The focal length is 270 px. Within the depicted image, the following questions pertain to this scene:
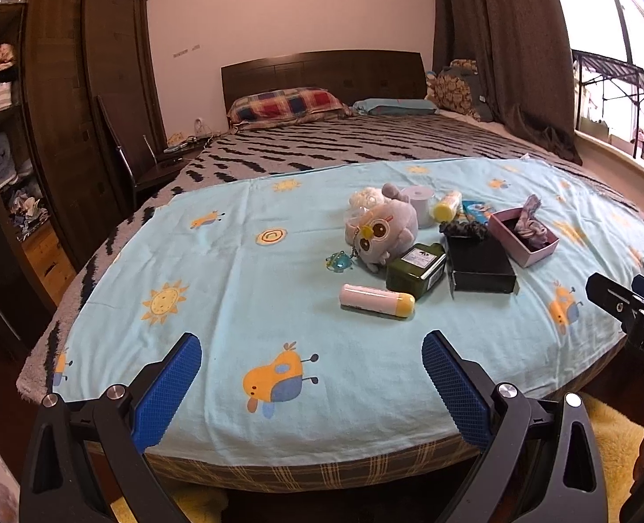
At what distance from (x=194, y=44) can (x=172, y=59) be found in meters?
0.200

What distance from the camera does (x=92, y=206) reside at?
3.171 ft

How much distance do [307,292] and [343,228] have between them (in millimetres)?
132

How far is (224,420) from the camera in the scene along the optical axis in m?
0.169

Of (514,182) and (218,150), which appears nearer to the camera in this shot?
(514,182)

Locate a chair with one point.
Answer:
[137, 168]

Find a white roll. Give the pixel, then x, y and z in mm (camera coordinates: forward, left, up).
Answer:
(419, 198), at (334, -128, 82)

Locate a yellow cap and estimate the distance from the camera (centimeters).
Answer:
(406, 305), 22.1 centimeters

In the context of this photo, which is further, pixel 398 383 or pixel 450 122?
pixel 450 122

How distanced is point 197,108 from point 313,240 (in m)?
1.889

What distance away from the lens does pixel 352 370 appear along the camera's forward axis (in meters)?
0.194

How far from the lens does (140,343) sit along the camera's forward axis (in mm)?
227

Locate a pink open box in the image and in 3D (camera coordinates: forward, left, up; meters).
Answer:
[525, 236], at (0.269, -0.254, 0.031)

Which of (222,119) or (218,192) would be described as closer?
(218,192)

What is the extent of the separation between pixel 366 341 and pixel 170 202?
0.551m

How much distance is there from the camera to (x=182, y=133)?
1.684 meters

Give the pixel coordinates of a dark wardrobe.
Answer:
(71, 120)

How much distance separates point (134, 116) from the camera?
1.248 m

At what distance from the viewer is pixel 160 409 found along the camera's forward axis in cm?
6.8

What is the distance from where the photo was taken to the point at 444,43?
4.639 feet

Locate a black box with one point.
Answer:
(481, 267)

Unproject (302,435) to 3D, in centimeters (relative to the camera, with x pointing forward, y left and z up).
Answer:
(16.6, 1.3, -12.4)

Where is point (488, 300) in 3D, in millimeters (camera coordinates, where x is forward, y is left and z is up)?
(225, -160, -38)
